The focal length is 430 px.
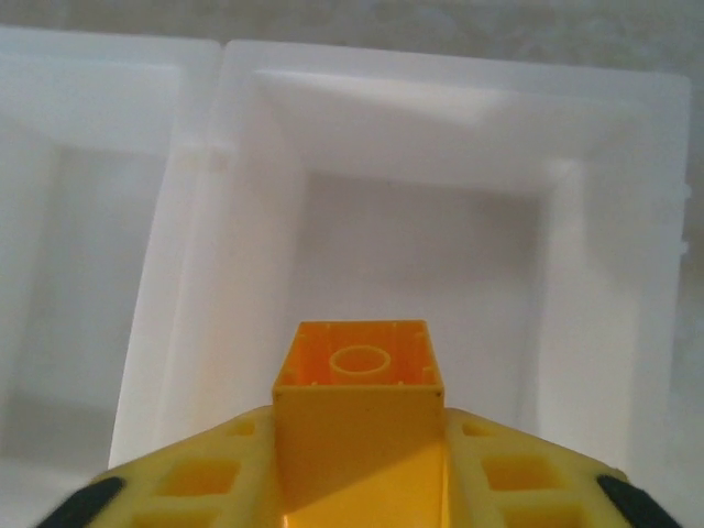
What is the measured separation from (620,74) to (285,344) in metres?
0.149

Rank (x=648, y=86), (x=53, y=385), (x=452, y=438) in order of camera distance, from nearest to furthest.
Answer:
(x=452, y=438) < (x=648, y=86) < (x=53, y=385)

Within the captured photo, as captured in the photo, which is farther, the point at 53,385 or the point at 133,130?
the point at 53,385

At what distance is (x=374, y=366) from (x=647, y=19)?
0.655 feet

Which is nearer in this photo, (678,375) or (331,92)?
(331,92)

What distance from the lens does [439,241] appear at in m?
0.184

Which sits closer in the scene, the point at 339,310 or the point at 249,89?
the point at 249,89

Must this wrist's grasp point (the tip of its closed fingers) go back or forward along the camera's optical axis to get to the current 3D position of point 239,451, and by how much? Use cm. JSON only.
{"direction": "back", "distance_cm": 2.2}

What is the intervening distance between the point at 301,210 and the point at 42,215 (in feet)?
0.397

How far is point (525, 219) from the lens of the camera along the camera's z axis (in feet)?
0.595

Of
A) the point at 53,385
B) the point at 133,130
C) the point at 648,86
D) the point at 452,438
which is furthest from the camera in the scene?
the point at 53,385

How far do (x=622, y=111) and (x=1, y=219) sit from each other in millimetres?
224

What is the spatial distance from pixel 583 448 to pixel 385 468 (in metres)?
0.065

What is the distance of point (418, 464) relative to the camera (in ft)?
0.267

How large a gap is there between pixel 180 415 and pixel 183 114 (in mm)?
79

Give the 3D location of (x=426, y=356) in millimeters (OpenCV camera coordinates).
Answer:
(17, 20, 97)

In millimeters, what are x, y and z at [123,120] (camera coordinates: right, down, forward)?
(-84, -54, 157)

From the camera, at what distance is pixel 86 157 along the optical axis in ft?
0.647

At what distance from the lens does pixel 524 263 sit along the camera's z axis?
0.590 feet

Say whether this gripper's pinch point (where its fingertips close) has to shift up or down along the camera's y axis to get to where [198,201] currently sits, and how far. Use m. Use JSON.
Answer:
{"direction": "up", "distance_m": 0.053}

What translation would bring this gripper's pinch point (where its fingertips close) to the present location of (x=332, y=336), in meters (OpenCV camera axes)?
(-0.006, -0.018, 0.017)

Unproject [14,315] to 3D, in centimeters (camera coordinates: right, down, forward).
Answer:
(-15.0, 2.1, 19.0)

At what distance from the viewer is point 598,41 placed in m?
0.188

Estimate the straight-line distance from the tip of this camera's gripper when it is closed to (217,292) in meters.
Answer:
0.049

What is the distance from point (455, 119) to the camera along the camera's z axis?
12.4 centimetres

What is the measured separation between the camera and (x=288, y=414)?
8.1cm

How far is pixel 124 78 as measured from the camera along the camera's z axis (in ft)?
0.415
